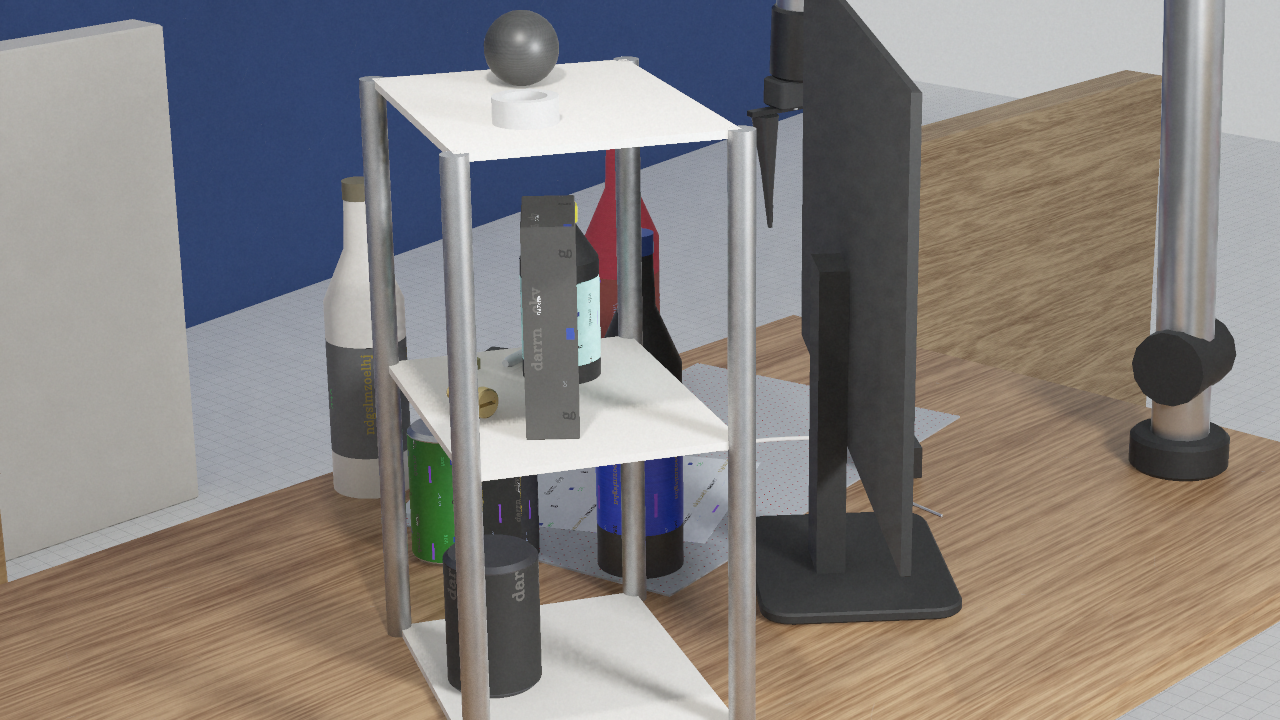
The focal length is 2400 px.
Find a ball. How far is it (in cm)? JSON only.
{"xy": [521, 47], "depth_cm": 177.7}
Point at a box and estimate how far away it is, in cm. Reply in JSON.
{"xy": [550, 317], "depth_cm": 171.4}
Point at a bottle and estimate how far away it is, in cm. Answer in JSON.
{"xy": [356, 358], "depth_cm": 223.4}
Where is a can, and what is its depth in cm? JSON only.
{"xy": [504, 615], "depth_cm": 183.5}
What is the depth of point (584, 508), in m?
2.242
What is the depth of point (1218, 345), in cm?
227.9
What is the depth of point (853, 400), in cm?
199.4
